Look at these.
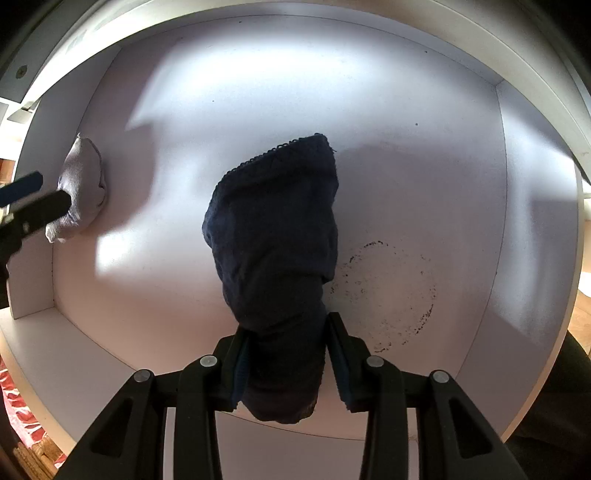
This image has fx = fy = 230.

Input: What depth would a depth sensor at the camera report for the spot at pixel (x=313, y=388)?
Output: 9.9 cm
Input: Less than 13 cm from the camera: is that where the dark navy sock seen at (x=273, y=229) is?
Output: yes
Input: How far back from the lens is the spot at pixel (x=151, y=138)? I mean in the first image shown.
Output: 13.0 cm
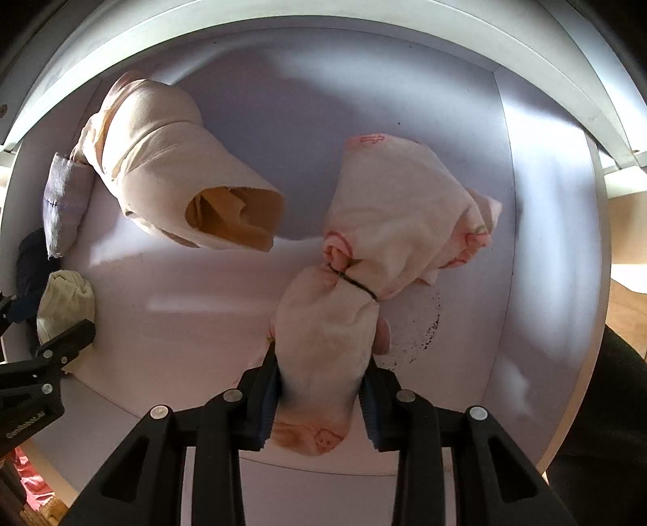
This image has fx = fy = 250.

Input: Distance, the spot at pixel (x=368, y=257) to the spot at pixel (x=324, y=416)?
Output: 6.3 cm
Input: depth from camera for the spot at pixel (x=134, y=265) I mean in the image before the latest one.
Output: 14.2 cm
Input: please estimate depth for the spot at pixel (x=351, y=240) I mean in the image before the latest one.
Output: 12.7 cm
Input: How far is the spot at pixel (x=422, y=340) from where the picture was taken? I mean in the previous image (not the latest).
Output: 13.0 cm
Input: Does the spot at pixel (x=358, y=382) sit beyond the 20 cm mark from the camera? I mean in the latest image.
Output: no
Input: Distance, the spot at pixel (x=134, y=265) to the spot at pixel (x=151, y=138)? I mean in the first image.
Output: 9.8 cm
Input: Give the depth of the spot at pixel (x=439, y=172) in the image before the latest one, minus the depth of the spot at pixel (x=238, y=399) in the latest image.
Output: 4.8 cm
